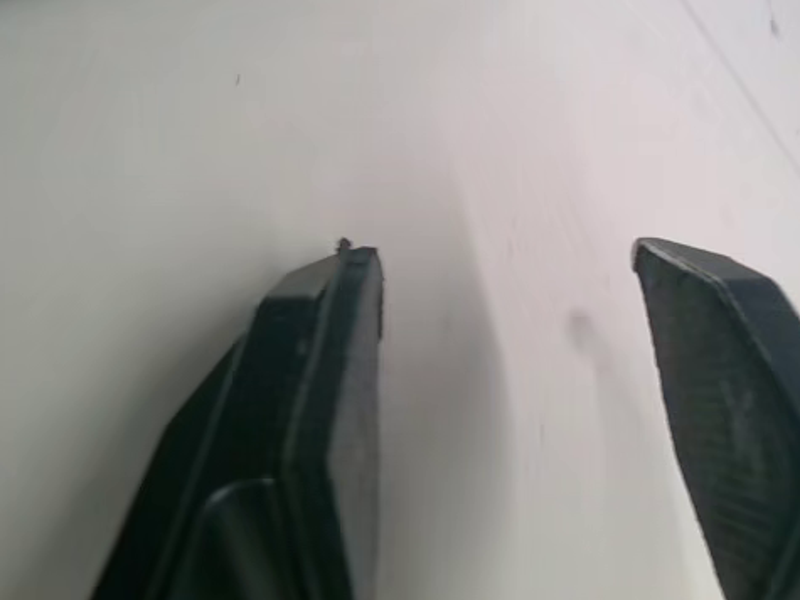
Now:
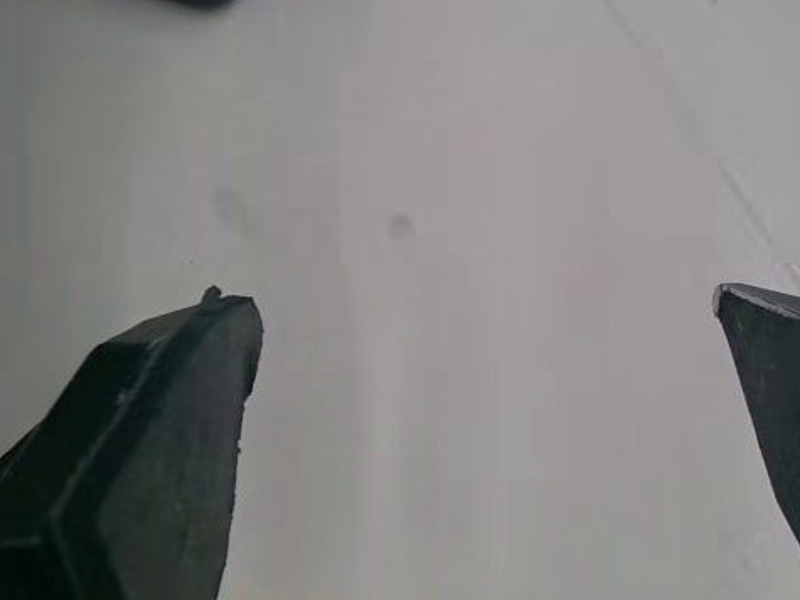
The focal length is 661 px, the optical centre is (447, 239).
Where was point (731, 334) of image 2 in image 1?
on the gripper
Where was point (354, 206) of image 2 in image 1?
[503, 539]
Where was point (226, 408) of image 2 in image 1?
on the gripper
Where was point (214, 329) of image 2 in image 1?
on the gripper
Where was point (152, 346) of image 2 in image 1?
on the gripper
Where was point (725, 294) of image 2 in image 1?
on the gripper
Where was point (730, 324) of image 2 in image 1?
on the gripper
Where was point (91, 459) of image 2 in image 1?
on the gripper
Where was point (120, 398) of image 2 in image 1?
on the gripper
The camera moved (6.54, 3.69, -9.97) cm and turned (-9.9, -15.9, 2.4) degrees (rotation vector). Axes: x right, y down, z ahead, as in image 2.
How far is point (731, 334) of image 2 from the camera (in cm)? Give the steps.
In image 1: it moves with the camera, so can't triangulate
Depth by eye: about 9.8 cm
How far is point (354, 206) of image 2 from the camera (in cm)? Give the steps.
In image 1: (503, 539)
Lens distortion: small
With the camera's turn undone = (503, 539) rotated by (9.9, 15.9, -2.4) degrees = (699, 418)
Disparity in x = 699 - 354 = 345 px
Pixels from centre = 699 - 447 = 252 px
Depth = (focal length * move right - pixels from centre * move ahead) / disparity = (661 * 6.54 - 252 * (-9.97)) / 345 = (4322.94 - (-2512.44)) / 345 = 6835.38 / 345 = 19.8 cm
